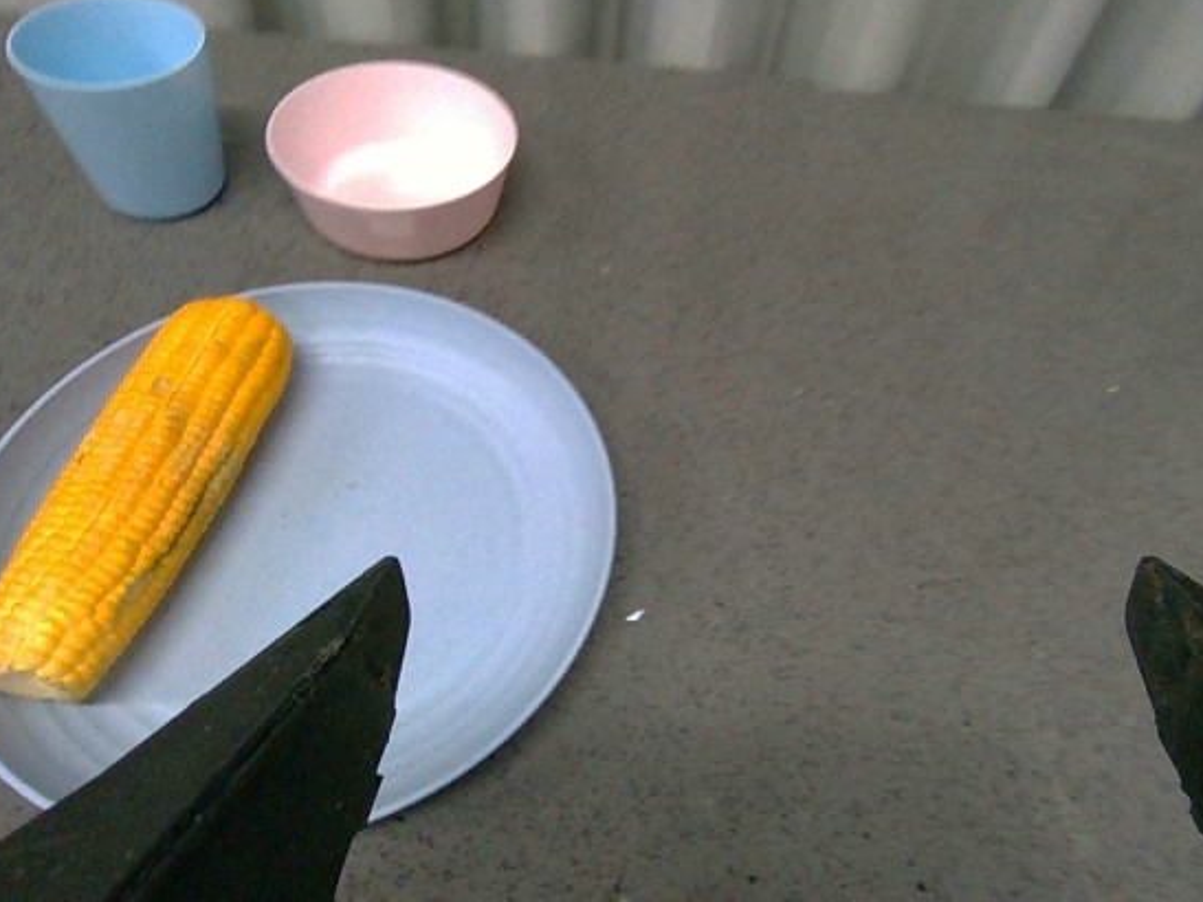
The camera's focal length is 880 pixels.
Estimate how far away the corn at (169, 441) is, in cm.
29.3
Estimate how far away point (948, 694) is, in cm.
33.4
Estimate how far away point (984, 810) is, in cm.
30.8
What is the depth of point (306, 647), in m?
0.082
